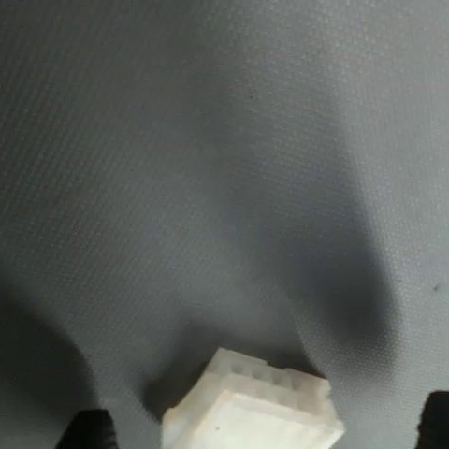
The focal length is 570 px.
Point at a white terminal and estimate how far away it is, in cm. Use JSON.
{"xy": [245, 402], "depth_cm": 9.6}
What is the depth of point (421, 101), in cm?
8.4
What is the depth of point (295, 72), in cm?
7.9
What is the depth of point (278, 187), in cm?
8.8
